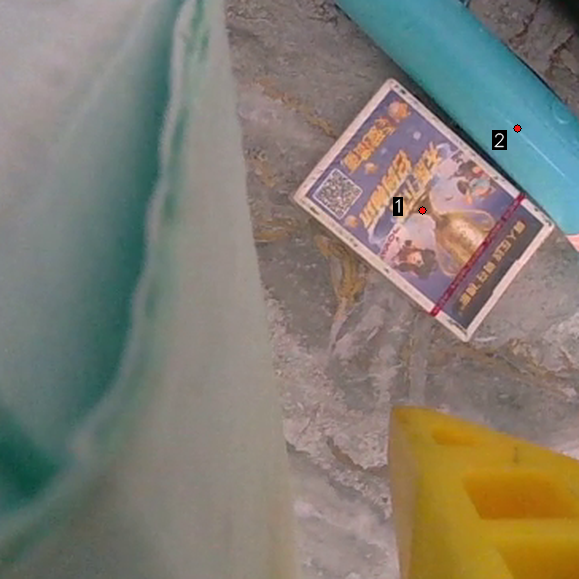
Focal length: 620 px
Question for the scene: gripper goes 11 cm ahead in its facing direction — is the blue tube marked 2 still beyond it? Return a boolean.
True
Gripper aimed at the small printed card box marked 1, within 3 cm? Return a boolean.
False
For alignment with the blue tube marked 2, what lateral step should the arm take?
Right 7.5 cm.
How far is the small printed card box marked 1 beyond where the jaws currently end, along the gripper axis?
14.3 cm.
